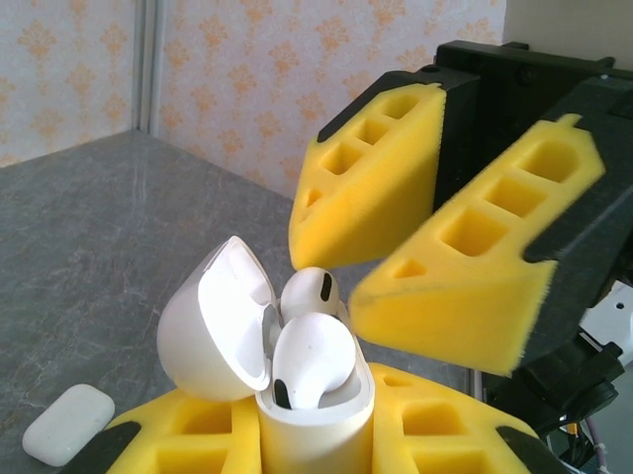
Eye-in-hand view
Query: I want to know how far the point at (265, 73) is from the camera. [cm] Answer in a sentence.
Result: The picture puts the point at (265, 73) at a depth of 69.5cm.
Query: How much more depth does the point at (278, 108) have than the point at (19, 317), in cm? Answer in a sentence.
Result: Measured from the camera, the point at (278, 108) sits behind the point at (19, 317) by 33.8cm.
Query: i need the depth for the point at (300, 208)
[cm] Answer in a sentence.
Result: In camera coordinates, the point at (300, 208) has a depth of 10.4cm.
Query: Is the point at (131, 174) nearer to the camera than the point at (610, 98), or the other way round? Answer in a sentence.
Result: Looking at the point at (610, 98) and the point at (131, 174), the camera sits closer to the point at (610, 98).
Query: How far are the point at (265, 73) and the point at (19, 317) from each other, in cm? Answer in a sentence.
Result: The distance of the point at (265, 73) from the point at (19, 317) is about 53.0cm.
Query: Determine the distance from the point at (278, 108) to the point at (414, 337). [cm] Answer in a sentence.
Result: The distance of the point at (278, 108) from the point at (414, 337) is about 68.8cm.
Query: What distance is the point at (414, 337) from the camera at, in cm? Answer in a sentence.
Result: The picture puts the point at (414, 337) at a depth of 8.4cm.
